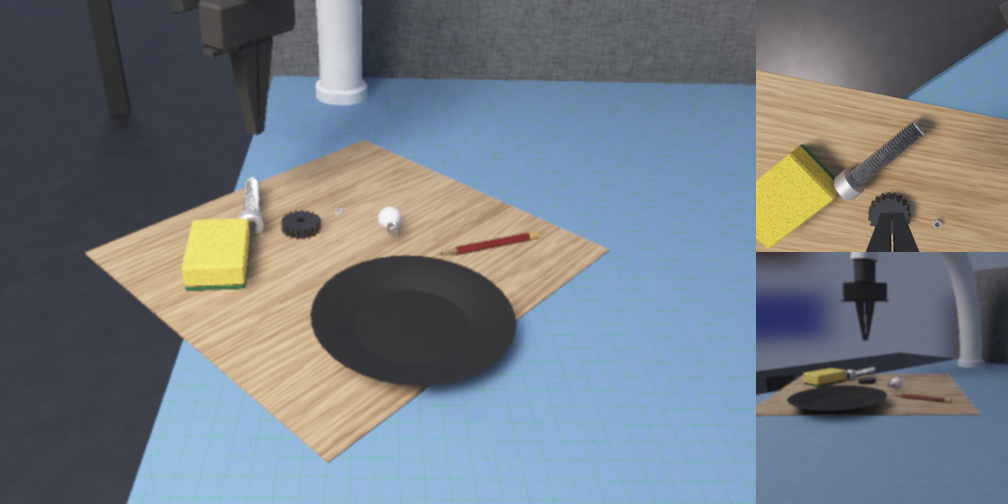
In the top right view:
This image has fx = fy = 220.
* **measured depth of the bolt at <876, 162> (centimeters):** 22.6
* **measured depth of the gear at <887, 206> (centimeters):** 24.9
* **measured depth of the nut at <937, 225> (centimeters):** 26.4
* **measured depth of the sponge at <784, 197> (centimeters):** 23.2
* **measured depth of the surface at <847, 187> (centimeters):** 22.6
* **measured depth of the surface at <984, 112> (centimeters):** 23.3
